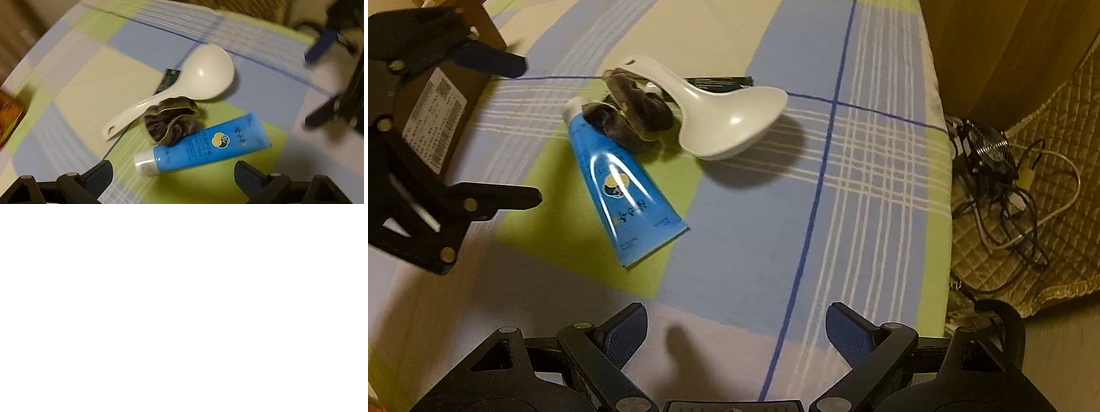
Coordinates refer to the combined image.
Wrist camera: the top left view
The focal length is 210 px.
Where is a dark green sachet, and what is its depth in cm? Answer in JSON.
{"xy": [167, 78], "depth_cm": 27.6}
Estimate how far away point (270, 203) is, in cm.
7.0
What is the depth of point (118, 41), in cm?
36.5
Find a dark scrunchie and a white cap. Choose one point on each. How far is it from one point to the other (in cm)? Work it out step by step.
Dark scrunchie: at (172, 122), depth: about 19.9 cm
White cap: at (145, 162), depth: about 20.1 cm
Gap across the image: about 4.9 cm
Depth gap = 20.1 - 19.9 = 0.2 cm
Distance = sqrt(gap across the image^2 + depth gap^2) = sqrt(4.9^2 + 0.2^2) = 4.9 cm
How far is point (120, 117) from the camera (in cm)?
26.0
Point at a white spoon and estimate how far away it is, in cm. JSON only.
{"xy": [205, 74], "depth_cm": 23.8}
